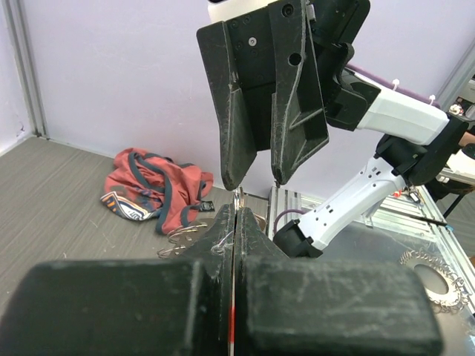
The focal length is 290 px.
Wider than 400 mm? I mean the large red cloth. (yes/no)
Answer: No
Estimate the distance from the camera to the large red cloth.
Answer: 708 mm
